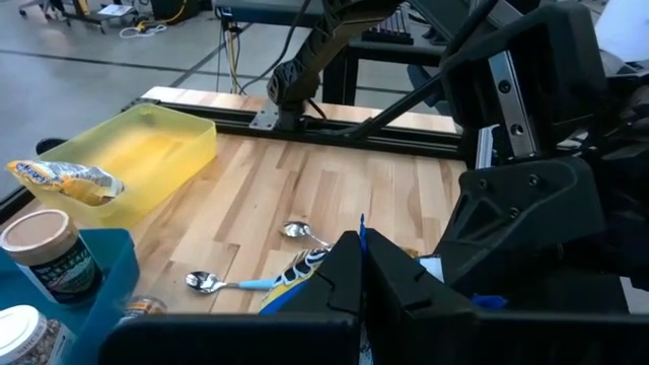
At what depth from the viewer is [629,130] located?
0.453 feet

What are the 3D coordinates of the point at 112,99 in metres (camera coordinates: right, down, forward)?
(-1.752, -0.696, 2.645)

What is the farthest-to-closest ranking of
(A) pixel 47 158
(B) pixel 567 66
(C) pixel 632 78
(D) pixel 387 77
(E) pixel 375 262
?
(D) pixel 387 77 > (A) pixel 47 158 > (C) pixel 632 78 > (B) pixel 567 66 > (E) pixel 375 262

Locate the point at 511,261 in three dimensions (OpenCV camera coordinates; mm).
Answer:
(69, 28, 122)

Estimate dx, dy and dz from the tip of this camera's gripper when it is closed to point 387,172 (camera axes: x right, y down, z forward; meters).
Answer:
(0.103, -0.042, 0.508)

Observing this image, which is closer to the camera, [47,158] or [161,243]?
[161,243]

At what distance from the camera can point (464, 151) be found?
643mm

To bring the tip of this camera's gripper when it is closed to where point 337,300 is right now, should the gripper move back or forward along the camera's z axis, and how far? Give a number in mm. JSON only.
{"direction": "back", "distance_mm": 48}

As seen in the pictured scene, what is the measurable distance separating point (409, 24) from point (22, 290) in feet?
3.762

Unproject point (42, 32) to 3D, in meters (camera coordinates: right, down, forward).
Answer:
(-3.234, -1.727, 3.684)

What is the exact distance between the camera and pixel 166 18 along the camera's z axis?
4211 millimetres

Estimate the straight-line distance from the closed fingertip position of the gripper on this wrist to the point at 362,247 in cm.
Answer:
1.9

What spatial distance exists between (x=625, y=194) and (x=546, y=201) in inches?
1.59

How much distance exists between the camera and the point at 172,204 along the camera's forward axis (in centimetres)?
53.0

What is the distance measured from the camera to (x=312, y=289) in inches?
2.60

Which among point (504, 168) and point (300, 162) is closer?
point (504, 168)

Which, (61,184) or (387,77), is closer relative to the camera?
(61,184)

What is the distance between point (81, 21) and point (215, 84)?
8.598ft

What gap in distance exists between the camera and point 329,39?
460 mm

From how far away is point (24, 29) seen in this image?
12.113 ft

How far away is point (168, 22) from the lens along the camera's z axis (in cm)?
419.2

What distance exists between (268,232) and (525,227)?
40.8 centimetres

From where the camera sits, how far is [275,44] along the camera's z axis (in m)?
3.613

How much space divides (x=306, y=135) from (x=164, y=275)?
1.214ft

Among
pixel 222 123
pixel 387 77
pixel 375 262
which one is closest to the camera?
pixel 375 262

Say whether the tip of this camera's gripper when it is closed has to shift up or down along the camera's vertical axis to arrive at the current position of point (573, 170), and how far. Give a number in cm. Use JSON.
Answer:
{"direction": "up", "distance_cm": 2.4}

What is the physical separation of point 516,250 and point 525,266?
0.016m
